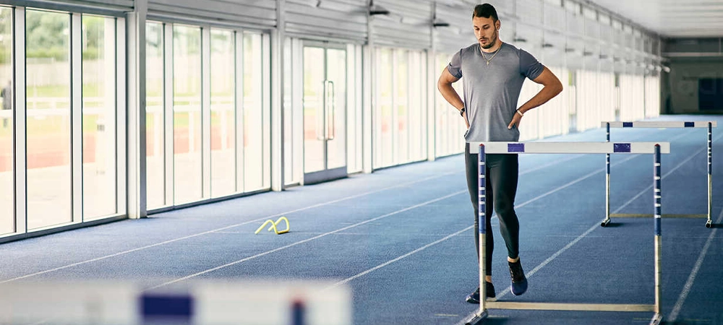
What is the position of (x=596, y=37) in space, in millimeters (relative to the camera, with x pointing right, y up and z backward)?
(9733, 5188, -45688)

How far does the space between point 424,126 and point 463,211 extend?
1063cm

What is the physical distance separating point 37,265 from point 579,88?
3509 centimetres

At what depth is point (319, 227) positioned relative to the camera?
11.7 metres

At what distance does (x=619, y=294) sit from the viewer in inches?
297

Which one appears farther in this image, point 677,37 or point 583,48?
point 677,37

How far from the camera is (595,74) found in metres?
46.3

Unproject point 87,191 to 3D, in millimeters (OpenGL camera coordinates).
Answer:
(-3229, -345, -13000)

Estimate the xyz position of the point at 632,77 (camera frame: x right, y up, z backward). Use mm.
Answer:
(14109, 4427, -57562)

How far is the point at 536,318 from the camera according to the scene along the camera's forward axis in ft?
22.0

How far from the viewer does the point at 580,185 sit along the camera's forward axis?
55.6ft

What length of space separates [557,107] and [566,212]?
1031 inches

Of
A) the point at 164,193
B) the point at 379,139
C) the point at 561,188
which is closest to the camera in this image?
the point at 164,193

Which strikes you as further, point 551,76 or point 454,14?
point 454,14

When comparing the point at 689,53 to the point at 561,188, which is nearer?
the point at 561,188

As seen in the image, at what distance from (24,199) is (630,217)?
652 cm

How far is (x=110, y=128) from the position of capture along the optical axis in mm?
12617

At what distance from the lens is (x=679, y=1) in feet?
129

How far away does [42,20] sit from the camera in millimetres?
11422

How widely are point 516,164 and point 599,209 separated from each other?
6.69 metres

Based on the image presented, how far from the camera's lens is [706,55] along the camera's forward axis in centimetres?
6838

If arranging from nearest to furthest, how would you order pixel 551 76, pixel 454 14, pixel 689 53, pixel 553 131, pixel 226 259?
pixel 551 76 → pixel 226 259 → pixel 454 14 → pixel 553 131 → pixel 689 53

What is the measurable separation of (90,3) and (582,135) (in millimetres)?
28876
